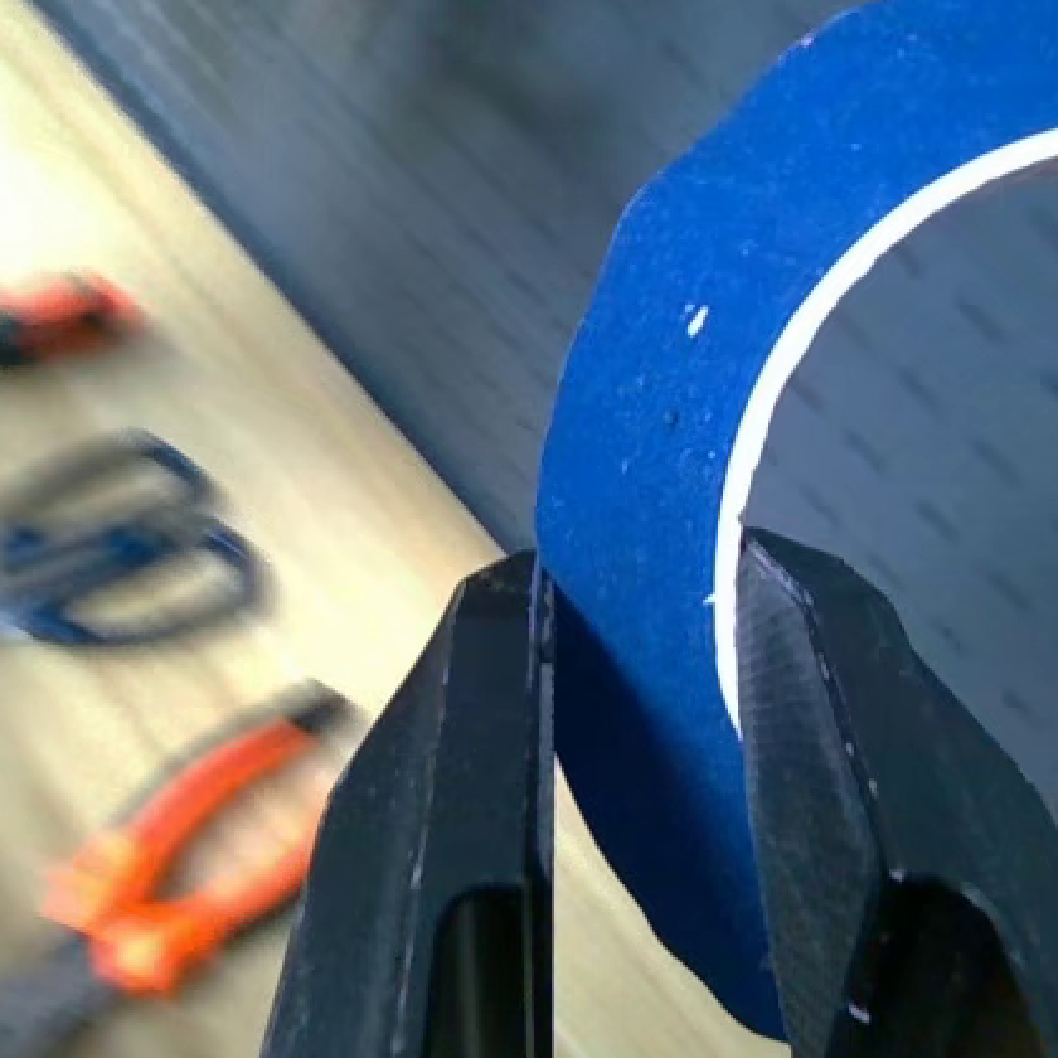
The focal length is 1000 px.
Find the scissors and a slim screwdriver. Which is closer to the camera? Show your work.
Scissors: at (129, 945), depth ≈ 27.2 cm
Slim screwdriver: at (49, 318), depth ≈ 39.1 cm
Compare the depths: 27.2 < 39.1
Answer: scissors
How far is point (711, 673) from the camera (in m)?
0.094
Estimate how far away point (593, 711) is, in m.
0.095
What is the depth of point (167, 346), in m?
0.416
